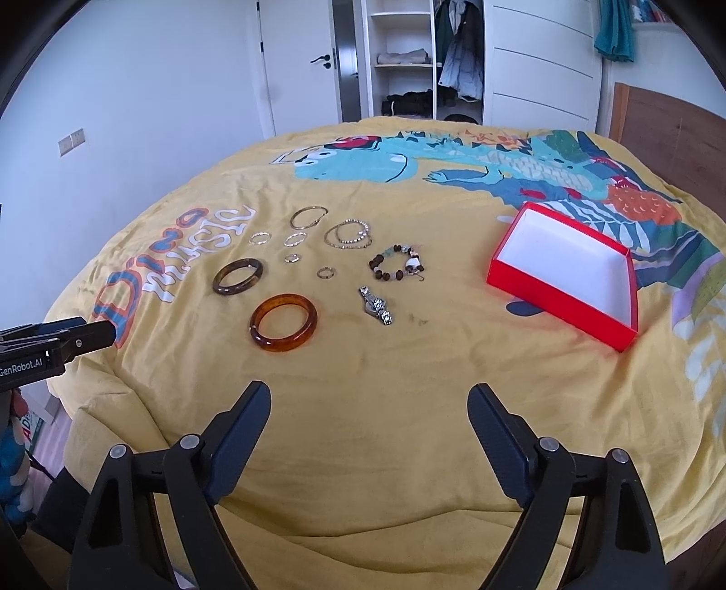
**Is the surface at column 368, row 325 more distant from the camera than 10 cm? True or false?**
True.

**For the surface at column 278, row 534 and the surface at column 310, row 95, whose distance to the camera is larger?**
The surface at column 310, row 95.

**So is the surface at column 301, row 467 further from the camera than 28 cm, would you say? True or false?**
False.

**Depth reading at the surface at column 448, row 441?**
I'd estimate 19.5 cm.

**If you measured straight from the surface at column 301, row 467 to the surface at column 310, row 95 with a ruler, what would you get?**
Estimated: 222.7 cm.

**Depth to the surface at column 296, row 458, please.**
19.1 cm or so.

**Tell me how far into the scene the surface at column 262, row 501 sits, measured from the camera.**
Somewhere near 16.5 cm.

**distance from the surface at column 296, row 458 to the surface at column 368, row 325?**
They're about 14.8 cm apart.

